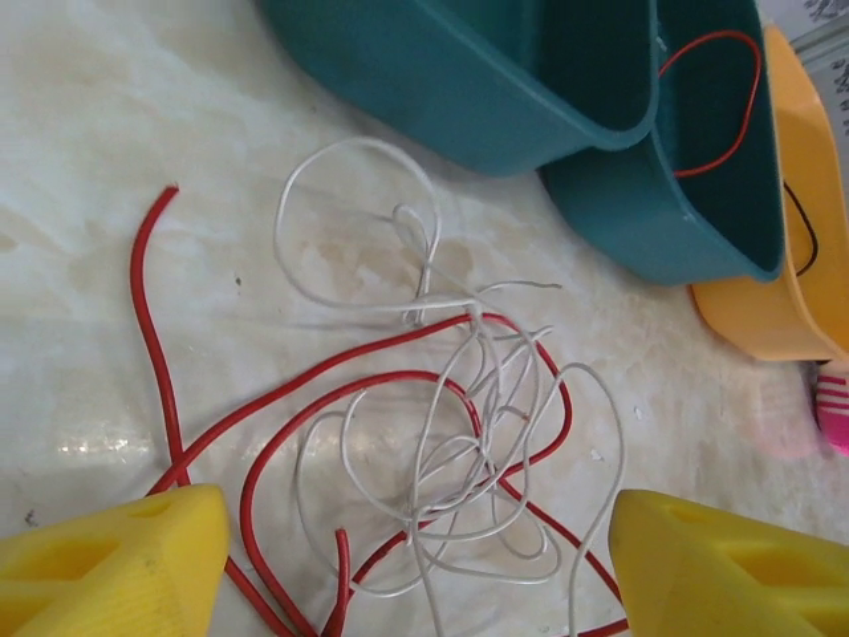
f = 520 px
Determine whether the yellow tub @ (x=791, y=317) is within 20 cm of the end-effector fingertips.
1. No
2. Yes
1
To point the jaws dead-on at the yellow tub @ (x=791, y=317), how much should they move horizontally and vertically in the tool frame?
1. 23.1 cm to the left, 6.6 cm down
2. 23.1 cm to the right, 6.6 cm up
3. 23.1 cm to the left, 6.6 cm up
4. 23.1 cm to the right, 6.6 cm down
4
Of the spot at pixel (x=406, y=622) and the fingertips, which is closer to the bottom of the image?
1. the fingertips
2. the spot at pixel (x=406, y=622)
2
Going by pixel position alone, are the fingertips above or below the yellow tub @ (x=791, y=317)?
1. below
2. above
1
